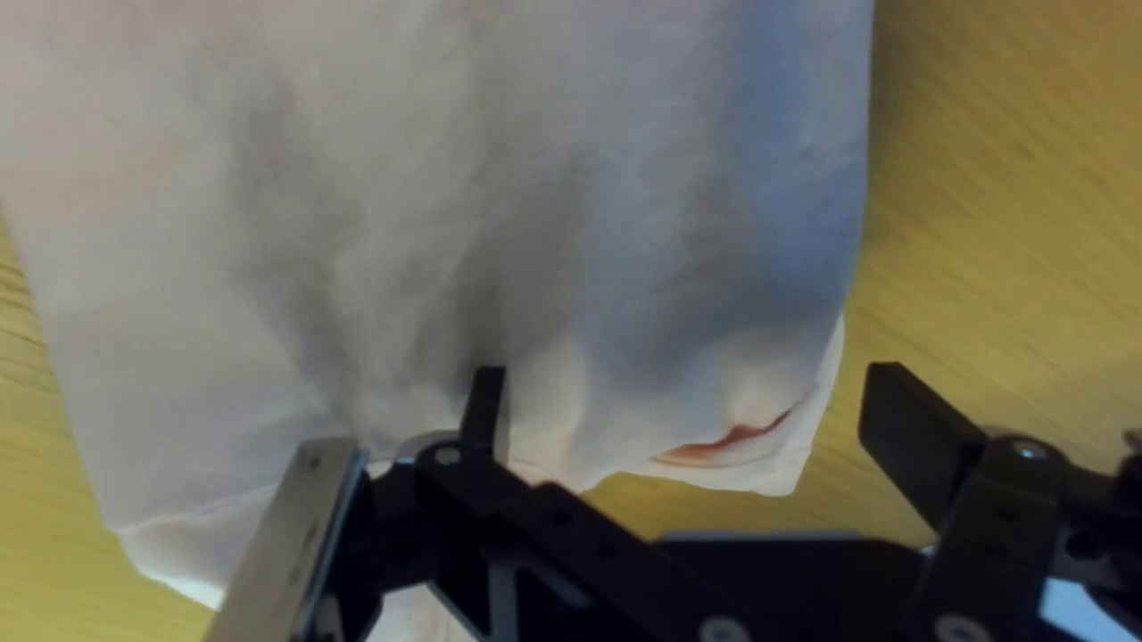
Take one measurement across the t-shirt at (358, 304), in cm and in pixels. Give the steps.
Real size ≈ 19.3 cm
Endpoints: (33, 304), (844, 304)
Apparent size = 844 − 33 = 811 px
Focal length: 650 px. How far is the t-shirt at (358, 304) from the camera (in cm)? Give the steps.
Depth = focal length × real size / apparent size = 650 × 19.3 / 811 = 15.5 cm
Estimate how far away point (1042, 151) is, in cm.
19.7
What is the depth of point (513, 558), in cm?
9.1
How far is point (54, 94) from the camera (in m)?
0.14
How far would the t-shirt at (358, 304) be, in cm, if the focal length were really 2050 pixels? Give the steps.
Depth = focal length × real size / apparent size = 2050 × 19.3 / 811 = 48.8 cm
